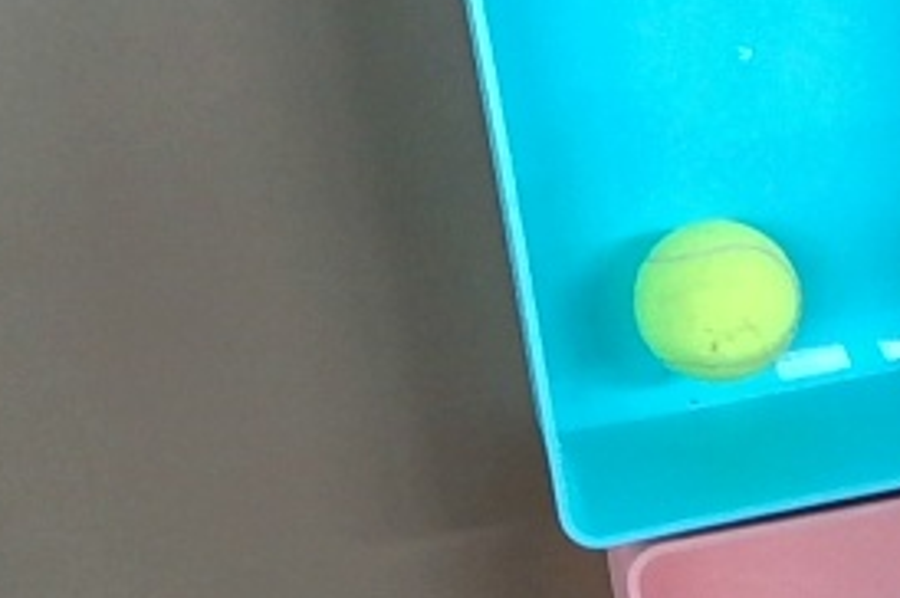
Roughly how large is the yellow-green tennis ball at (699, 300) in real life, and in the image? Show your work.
True size: about 6.3 cm
Edges: (635, 300), (799, 300)
Size in pixels = 799 - 635 = 164 px
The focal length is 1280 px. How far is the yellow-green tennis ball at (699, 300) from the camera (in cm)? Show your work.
Depth = focal length * true size / size in pixels = 1280 * 6.3 / 164 = 49.2 cm
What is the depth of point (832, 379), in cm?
56.4
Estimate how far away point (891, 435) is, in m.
0.508
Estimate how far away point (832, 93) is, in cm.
54.7
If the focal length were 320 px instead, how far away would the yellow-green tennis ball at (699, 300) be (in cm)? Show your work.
Depth = focal length * true size / size in pixels = 320 * 6.3 / 164 = 12.3 cm
